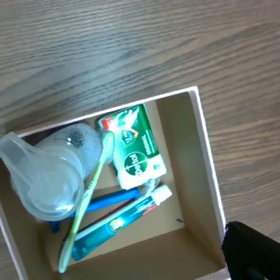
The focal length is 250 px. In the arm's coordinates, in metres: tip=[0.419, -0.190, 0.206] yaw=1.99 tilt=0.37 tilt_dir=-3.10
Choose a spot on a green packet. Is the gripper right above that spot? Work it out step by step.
Green packet: pixel (134, 144)
Going straight down, the gripper lands at: (87, 188)
Error right in the image ≈ 0.063 m
Error up in the image ≈ 0.008 m
Image right, in the arm's axes = (cos(yaw), sin(yaw)) = (cos(1.99), sin(1.99)) = (-0.407, 0.913)
Image up, in the arm's axes = (-sin(yaw), cos(yaw)) = (-0.913, -0.407)
Move = error right × image right + error up × image up = 0.063 × (-0.407, 0.913) + 0.008 × (-0.913, -0.407) = (-0.033, 0.054) m
Goal = tip + move = (0.419, -0.190) + (-0.033, 0.054) = (0.386, -0.136) m
Distance to move = √((-0.033)² + 0.054²) = 0.063 m
Lined up (within 0.02 m)? 0.063 ≥ 0.02, so no
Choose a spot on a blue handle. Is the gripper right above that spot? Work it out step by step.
Blue handle: pixel (109, 201)
Going straight down, the gripper lands at: (87, 188)
Error right in the image ≈ 0.038 m
Error up in the image ≈ -0.062 m
Image right, in the arm's axes = (cos(yaw), sin(yaw)) = (cos(1.99), sin(1.99)) = (-0.407, 0.913)
Image up, in the arm's axes = (-sin(yaw), cos(yaw)) = (-0.913, -0.407)
Move = error right × image right + error up × image up = 0.038 × (-0.407, 0.913) + (-0.062) × (-0.913, -0.407) = (0.041, 0.060) m
Goal = tip + move = (0.419, -0.190) + (0.041, 0.060) = (0.460, -0.130) m
Distance to move = √(0.041² + 0.060²) = 0.073 m
Lined up (within 0.02 m)? 0.073 ≥ 0.02, so no
